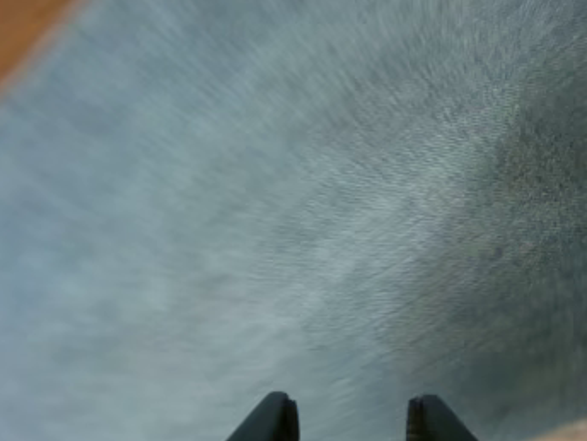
Seen from the camera, which is farther off, pixel (449, 416) or pixel (69, 91)?
Answer:
Of pixel (449, 416) and pixel (69, 91), the one with the larger depth is pixel (69, 91).
quick q: pixel (441, 151) under 22 centimeters from the cam? True or false?
Answer:
True
Depth to pixel (82, 272), please. No need to be exact.
Answer:
Looking through the camera, pixel (82, 272) is about 22 centimeters away.
